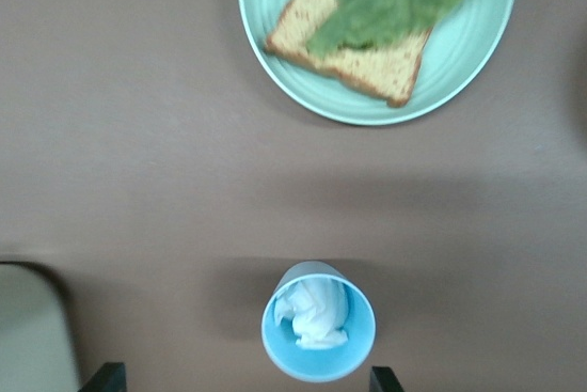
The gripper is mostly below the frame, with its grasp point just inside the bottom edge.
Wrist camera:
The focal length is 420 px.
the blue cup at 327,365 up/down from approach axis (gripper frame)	47 millimeters down
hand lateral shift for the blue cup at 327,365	49 millimeters right
